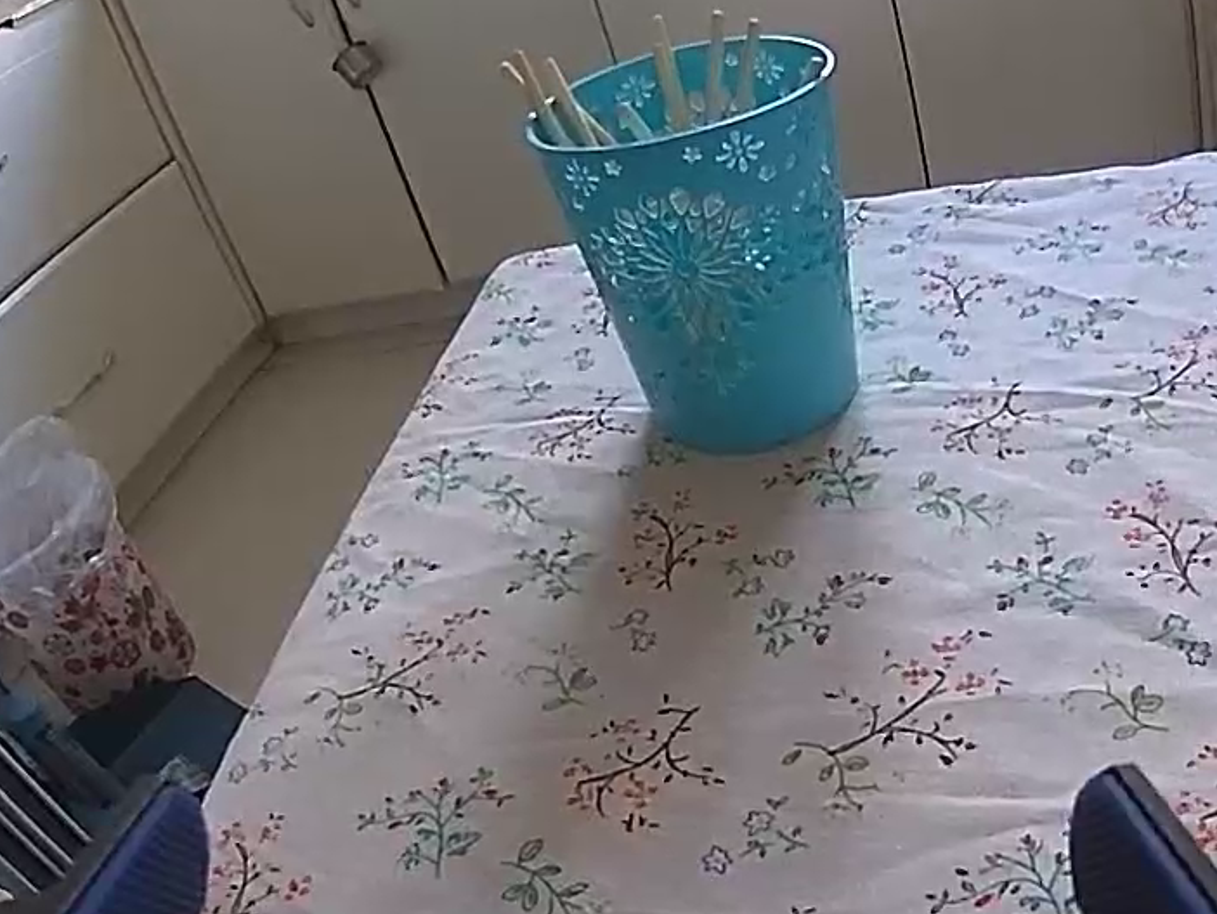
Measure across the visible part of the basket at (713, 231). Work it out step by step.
Physical size ≈ 10.9 cm
Opposite edges: (589, 270), (845, 232)
Size in the image = √((845 − 589)² + (270 − 232)²) = 259 px
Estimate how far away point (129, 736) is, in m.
1.08
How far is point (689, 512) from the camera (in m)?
0.46
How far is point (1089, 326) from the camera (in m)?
0.48
